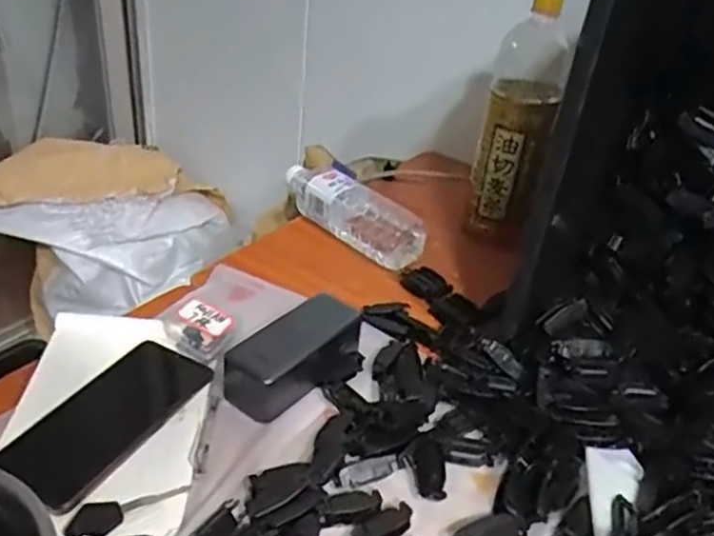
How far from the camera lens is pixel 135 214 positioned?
1.16 m

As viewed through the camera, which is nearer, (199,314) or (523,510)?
(523,510)

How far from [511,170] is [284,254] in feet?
0.89

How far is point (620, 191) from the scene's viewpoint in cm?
64.2

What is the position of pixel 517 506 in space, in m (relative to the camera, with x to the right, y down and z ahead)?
(0.117, 0.174, 0.490)

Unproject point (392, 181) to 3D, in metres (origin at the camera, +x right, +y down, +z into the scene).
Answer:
(0.048, -0.118, 0.914)

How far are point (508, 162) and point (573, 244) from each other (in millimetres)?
151

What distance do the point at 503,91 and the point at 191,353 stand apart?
16.68 inches

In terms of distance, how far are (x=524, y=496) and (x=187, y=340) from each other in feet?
1.01

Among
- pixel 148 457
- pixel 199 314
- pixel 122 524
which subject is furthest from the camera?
pixel 199 314

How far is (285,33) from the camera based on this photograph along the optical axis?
1332 millimetres

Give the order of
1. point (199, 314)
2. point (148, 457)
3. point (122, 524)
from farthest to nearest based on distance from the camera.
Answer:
point (199, 314) → point (148, 457) → point (122, 524)

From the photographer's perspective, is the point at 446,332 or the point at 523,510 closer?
the point at 523,510

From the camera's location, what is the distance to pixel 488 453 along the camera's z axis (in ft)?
1.76

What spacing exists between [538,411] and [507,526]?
0.374 ft

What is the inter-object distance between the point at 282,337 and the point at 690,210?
1.286 feet

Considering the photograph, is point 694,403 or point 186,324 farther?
point 186,324

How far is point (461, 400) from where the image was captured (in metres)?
0.58

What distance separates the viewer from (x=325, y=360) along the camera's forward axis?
580 millimetres

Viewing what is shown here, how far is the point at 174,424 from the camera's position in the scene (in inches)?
20.83

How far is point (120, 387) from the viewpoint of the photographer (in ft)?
1.80

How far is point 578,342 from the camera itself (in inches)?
22.80

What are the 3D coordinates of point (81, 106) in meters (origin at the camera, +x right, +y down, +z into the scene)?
(-0.607, -0.357, 1.485)
